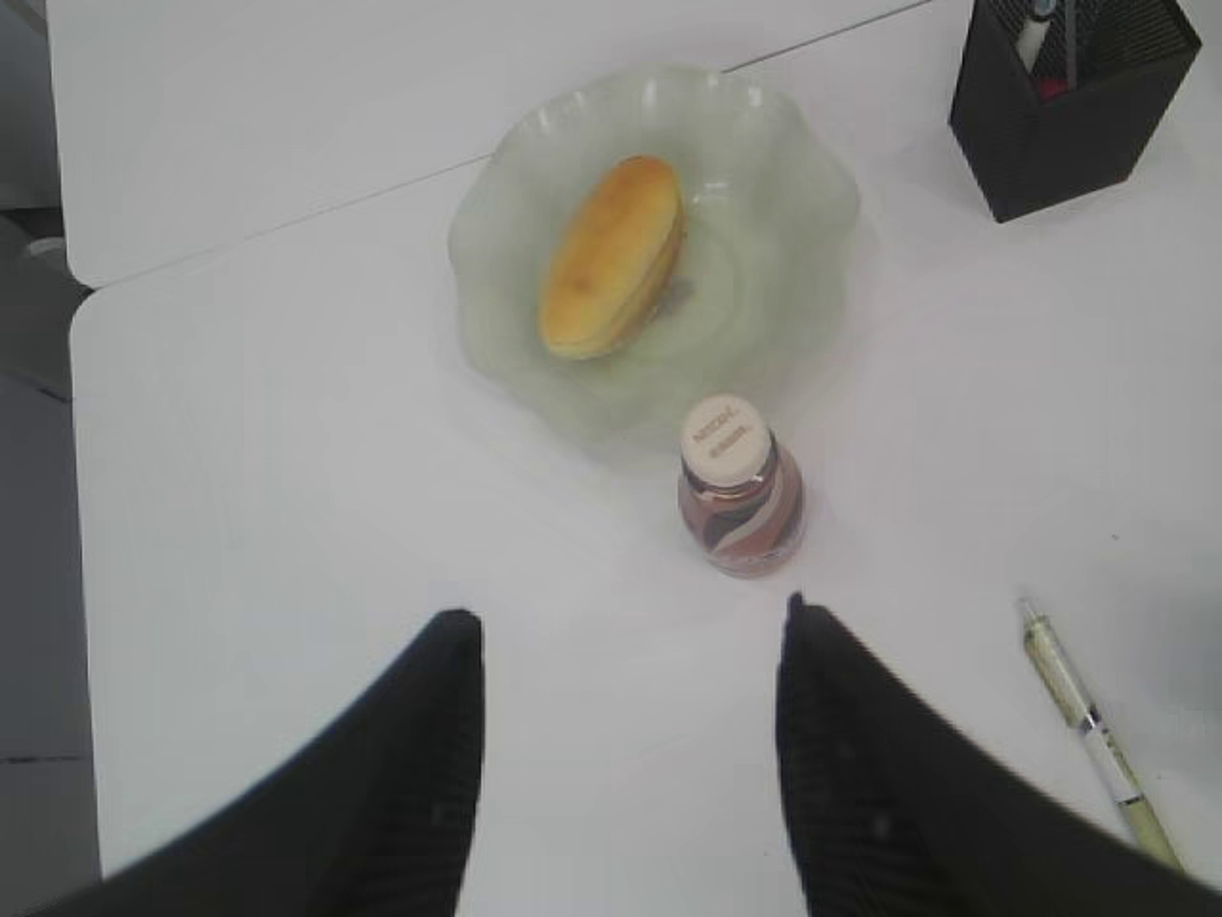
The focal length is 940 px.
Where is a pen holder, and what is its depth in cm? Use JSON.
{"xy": [1041, 142], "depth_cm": 44.7}
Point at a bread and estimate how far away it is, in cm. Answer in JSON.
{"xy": [613, 262], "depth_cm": 48.2}
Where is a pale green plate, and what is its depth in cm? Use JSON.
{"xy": [770, 201], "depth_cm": 52.3}
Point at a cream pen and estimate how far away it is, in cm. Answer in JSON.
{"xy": [1041, 644], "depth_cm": 44.0}
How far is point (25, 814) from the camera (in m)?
0.987
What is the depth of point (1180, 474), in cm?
45.8
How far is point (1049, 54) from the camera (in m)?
0.474
